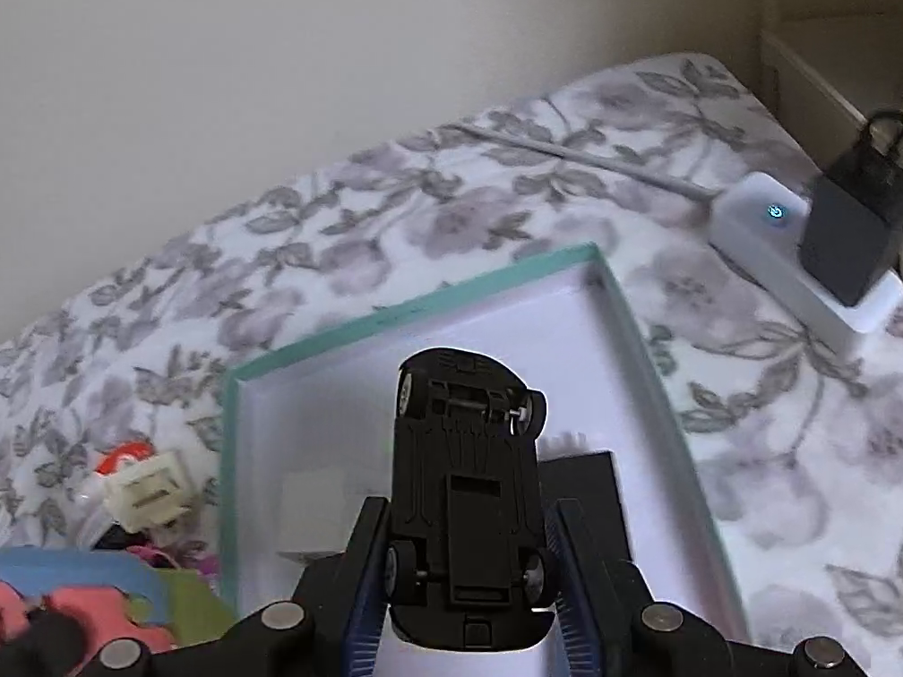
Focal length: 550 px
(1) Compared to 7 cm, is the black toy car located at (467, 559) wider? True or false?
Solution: False.
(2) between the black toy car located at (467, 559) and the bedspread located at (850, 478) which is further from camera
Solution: The bedspread.
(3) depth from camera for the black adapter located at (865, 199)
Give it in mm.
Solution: 173 mm.
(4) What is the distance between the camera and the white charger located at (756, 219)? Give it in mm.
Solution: 263 mm.
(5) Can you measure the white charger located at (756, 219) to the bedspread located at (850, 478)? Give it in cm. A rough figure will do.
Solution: 14 cm.
